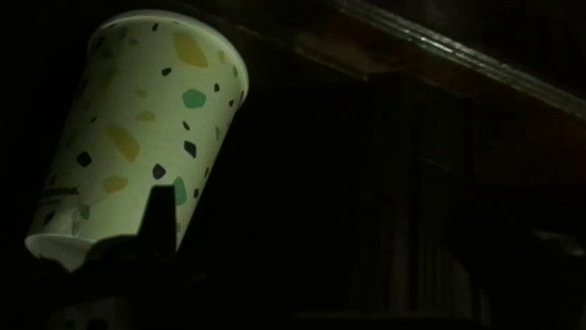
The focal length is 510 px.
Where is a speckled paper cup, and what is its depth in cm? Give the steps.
Position in the image: (159, 98)
Opposite edges: (66, 123), (209, 169)
Size in pixels = sqrt((209 - 66)^2 + (169 - 123)^2) = 150 px
Real size: about 6.7 cm
Distance = focal length * real size / size in pixels = 510 * 6.7 / 150 = 22.8 cm
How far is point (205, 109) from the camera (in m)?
0.227
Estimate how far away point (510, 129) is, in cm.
25.2
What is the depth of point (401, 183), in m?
0.208
